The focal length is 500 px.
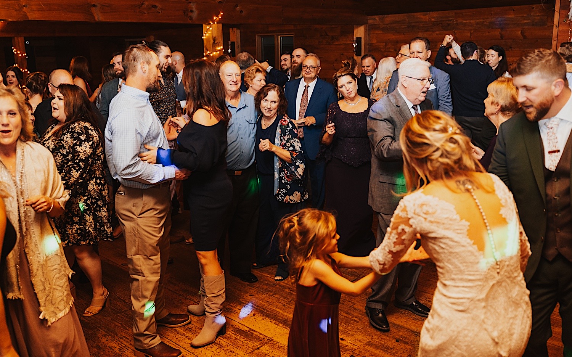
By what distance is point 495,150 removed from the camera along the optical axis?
2258mm

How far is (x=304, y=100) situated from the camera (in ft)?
15.1

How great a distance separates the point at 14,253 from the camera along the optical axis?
1.92m

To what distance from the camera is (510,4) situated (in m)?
7.10

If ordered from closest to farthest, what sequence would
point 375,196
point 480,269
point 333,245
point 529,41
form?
point 480,269
point 333,245
point 375,196
point 529,41

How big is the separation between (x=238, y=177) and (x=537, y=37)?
5.52 m

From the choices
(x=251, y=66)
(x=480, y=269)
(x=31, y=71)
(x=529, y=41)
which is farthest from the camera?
(x=31, y=71)

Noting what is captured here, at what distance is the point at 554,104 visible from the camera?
6.57 ft

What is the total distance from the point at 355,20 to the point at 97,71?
20.6ft

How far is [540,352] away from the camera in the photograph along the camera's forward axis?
2.23 m

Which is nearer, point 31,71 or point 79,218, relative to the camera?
point 79,218

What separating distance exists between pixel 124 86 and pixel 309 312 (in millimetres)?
1481

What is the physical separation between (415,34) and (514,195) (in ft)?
21.5

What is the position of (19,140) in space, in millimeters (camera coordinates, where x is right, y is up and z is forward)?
(-1110, 158, 2076)

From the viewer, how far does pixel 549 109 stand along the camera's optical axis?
6.59ft

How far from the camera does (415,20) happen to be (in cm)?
809

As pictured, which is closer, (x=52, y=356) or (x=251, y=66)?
(x=52, y=356)

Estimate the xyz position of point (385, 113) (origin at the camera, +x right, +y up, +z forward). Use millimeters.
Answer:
(575, 378, 2887)

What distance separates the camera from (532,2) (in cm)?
694

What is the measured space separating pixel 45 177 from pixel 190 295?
1.66m

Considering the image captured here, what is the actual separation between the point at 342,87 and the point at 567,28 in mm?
3396

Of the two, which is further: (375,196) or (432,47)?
(432,47)

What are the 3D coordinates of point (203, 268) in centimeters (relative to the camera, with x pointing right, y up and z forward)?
(-48, -52, 289)
